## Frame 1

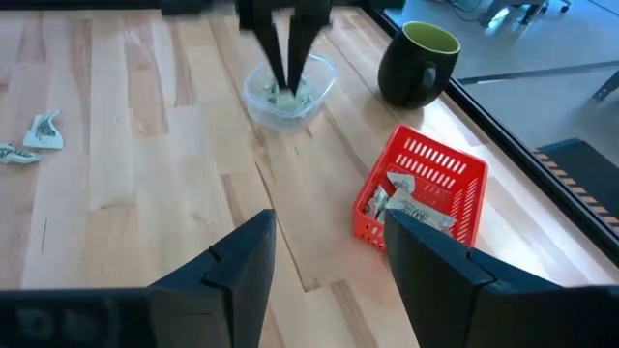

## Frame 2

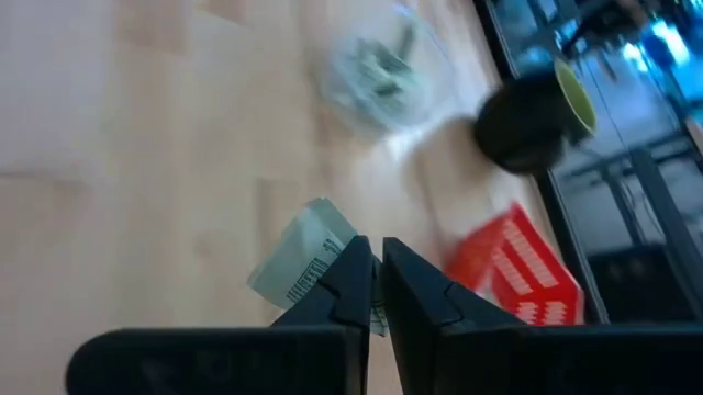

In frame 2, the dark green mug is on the right.
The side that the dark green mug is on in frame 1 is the right.
